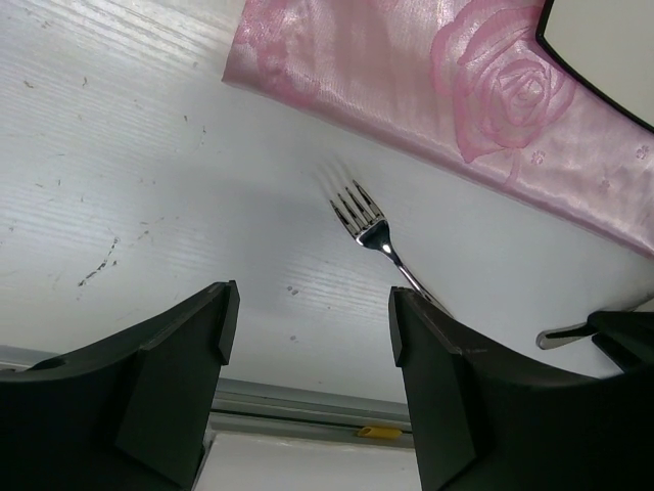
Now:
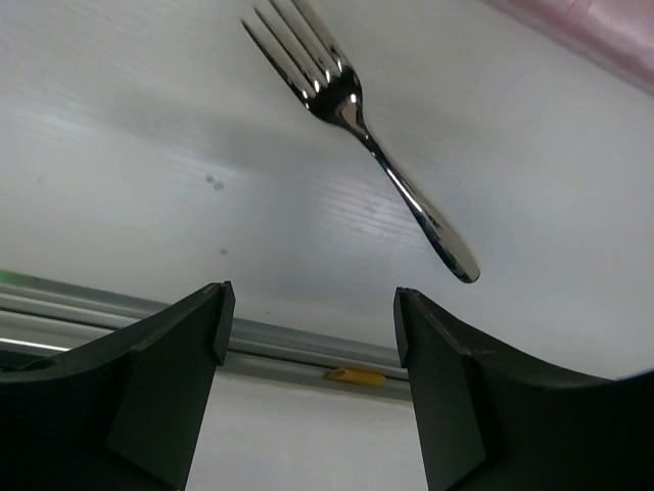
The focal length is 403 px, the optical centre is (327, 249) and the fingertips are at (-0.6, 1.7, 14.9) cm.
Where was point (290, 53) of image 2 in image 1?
[353, 216]
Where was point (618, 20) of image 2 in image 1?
[532, 183]
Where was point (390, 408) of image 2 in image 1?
[407, 457]
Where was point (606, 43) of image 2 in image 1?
[528, 196]
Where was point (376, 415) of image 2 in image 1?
[396, 465]
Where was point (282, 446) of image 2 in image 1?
out of view
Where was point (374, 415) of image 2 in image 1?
[395, 465]
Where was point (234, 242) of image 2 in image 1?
[300, 330]
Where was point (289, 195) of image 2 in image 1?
[341, 296]
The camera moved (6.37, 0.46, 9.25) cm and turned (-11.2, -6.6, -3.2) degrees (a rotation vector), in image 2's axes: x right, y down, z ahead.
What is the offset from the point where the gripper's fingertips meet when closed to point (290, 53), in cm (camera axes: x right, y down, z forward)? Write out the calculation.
In image 1: (353, 216)
Lens distortion: small
With the camera's turn undone = (353, 216) rotated by (11.2, 6.6, 3.2) degrees = (406, 136)
Shift in x = 406 - 290 = 116 px
Pixels from centre = 406 - 327 = 79 px
Depth = (focal length * move right - pixels from centre * move ahead) / shift = (403 * 6.37 - 79 * 9.25) / 116 = (2567.11 - 730.75) / 116 = 1836.36 / 116 = 15.8 cm
Right of the camera = (x - centre x) * depth / focal length = (290 - 327) * 15.8 / 403 = -1.5 cm
Down from the camera = (y - centre y) * depth / focal length = (53 - 249) * 15.8 / 403 = -7.7 cm
From the fingertips = (right, down, depth) - fingertips = (-1.5, -7.7, 15.8) - (-0.6, 1.7, 14.9) = (-0.9, -9.4, 0.9) cm
Between the fingers? no
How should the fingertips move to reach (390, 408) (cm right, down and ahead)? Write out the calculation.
In image 1: (407, 457)
Lens distortion: small
With the camera's turn undone = (407, 457) rotated by (11.2, 6.6, 3.2) degrees = (439, 374)
Shift in x = 439 - 390 = 49 px
Pixels from centre = 439 - 327 = 112 px
Depth = (focal length * move right - pixels from centre * move ahead) / shift = (403 * 6.37 - 112 * 9.25) / 49 = (2567.11 - 1036) / 49 = 1531.11 / 49 = 31.2 cm
Right of the camera: about 5.0 cm
Down from the camera: about 12.4 cm
From the fingertips = (right, down, depth) - fingertips = (5.0, 12.4, 31.2) - (-0.6, 1.7, 14.9) = (5.6, 10.7, 16.3) cm
Between the fingers? no
